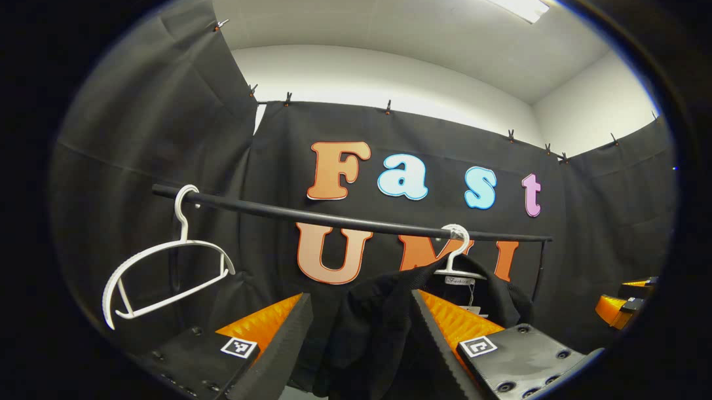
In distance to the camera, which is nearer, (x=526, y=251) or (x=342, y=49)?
(x=526, y=251)

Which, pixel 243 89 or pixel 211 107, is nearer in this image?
pixel 211 107

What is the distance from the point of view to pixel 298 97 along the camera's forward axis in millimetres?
1115

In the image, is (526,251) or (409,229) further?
(526,251)

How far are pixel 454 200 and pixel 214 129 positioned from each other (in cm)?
108.8

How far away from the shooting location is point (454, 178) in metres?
0.888

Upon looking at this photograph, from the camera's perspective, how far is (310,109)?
1.069m

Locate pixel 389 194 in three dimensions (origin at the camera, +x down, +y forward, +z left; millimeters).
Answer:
(-29, 893, -144)

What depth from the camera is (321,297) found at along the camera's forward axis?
813 millimetres

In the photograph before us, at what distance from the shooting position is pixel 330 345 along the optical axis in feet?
1.152

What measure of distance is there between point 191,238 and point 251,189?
15.52 inches

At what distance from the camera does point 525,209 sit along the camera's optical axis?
771 millimetres

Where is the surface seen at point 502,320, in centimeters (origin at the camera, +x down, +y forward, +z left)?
(20.8, 20.6, -22.0)

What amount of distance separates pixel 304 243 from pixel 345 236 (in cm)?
18.0

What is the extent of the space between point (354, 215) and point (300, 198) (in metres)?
0.257

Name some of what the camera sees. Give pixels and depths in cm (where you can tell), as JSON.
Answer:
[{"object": "black horizontal rail", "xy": [348, 217]}, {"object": "black knitted garment", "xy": [374, 346], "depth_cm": 29.9}, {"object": "empty white plastic hanger", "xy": [165, 275]}]

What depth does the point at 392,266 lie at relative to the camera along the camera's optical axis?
2.648ft

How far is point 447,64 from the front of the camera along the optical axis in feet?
5.597
